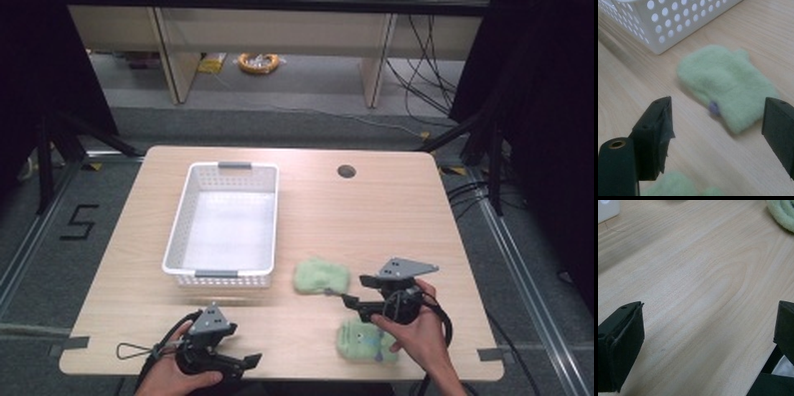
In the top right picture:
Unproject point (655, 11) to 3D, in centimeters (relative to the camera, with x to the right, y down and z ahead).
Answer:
(-4.5, -9.8, 20.5)

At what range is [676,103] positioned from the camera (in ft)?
0.671

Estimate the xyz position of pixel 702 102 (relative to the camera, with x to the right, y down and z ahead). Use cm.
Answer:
(0.8, 0.6, 20.1)

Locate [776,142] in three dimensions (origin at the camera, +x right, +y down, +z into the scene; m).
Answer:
(0.039, 0.022, 0.087)

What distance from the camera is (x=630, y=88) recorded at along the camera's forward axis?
22.7 centimetres

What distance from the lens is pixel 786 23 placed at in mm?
256

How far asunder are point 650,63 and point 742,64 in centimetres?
12.6

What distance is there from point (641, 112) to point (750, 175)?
12.9 cm

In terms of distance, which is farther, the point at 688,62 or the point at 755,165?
the point at 688,62

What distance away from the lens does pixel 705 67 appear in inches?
7.84

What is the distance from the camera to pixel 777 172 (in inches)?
5.90

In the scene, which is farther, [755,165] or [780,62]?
[780,62]

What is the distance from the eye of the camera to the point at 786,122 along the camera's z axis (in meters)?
0.078

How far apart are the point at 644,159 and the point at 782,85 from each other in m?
0.177

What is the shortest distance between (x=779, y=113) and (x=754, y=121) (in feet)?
0.293

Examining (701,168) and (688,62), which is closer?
(701,168)

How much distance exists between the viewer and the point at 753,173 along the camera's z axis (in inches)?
5.98

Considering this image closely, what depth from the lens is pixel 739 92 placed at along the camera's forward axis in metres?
0.180

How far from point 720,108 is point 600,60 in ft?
0.642

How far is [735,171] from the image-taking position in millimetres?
155

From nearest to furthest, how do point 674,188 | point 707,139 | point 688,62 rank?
point 674,188, point 707,139, point 688,62

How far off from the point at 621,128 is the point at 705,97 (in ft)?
0.319

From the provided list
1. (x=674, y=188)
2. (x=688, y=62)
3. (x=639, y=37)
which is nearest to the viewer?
(x=674, y=188)
